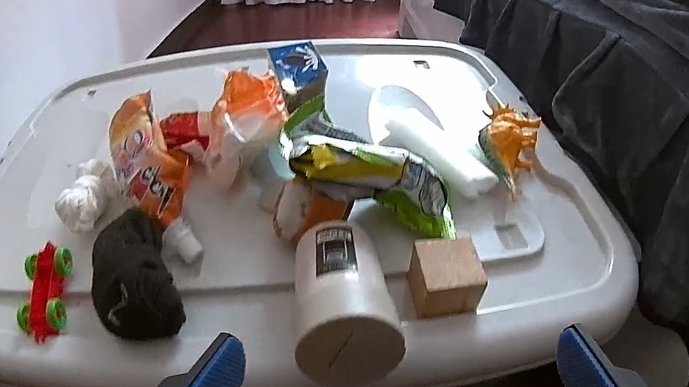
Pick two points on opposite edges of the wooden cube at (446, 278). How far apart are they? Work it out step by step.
Physical size ≈ 4.5 cm
Opposite edges: (442, 239), (451, 314)
Apparent size = √((451 - 442)² + (314 - 239)²) = 76 px
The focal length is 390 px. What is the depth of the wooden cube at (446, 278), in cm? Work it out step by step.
Distance from the camera = focal length · physical size / apparent size = 390 · 4.5 / 76 = 23.1 cm
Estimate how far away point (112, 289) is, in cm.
16.1
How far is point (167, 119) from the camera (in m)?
0.29
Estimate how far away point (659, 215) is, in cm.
31.1
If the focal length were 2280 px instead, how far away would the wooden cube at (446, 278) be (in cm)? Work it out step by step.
Distance from the camera = focal length · physical size / apparent size = 2280 · 4.5 / 76 = 135.0 cm
